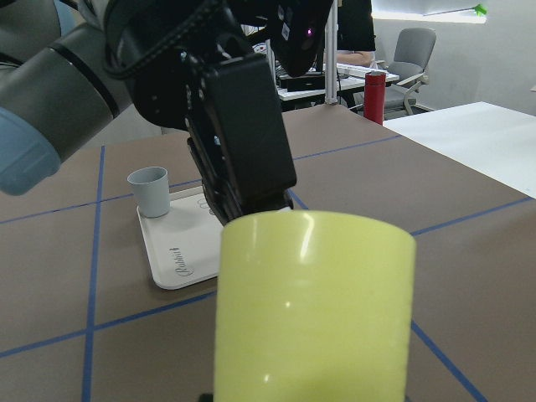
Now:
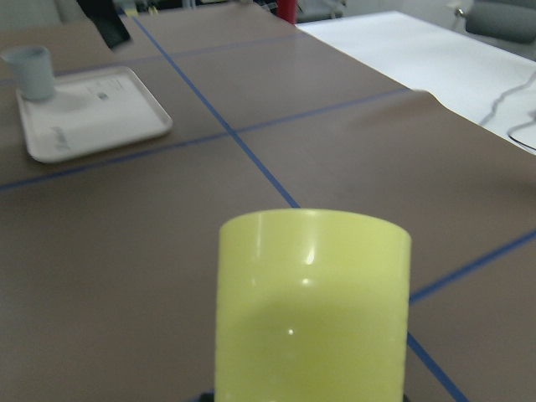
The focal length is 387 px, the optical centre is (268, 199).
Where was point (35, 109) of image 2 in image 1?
[153, 227]
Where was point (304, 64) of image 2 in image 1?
[407, 171]
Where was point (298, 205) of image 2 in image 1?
[443, 353]
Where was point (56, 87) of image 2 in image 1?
[171, 203]
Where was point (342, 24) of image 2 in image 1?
[431, 120]
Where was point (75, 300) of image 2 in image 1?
out of view
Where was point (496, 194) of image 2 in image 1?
out of view
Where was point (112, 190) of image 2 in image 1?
hidden
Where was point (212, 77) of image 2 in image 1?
[315, 188]
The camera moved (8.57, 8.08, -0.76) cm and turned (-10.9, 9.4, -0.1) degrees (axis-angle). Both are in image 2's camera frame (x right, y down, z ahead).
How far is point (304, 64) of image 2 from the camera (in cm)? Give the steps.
Same point in image 1: (407, 171)
Lens distortion: small
Without the rotation = (407, 171) rotated by (10.9, -9.4, 0.1) degrees = (342, 98)
Parallax in x = 342 − 304 = 38 px
Pixels from centre = 342 − 268 = 74 px
Depth = (focal length × move right − pixels from centre × move ahead) ÷ parallax = (387 × 8.57 − 74 × (-0.76)) ÷ 38 = (3316.59 − (-56.24)) ÷ 38 = 3372.83 ÷ 38 = 88.8 cm
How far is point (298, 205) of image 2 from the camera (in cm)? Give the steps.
Same point in image 1: (443, 353)
Lens distortion: small
Without the rotation = (443, 353) rotated by (10.9, -9.4, 0.1) degrees = (364, 267)
Parallax in x = 364 − 298 = 66 px
Pixels from centre = 364 − 268 = 96 px
Depth = (focal length × move right − pixels from centre × move ahead) ÷ parallax = (387 × 8.57 − 96 × (-0.76)) ÷ 66 = (3316.59 − (-72.96)) ÷ 66 = 3389.55 ÷ 66 = 51.4 cm
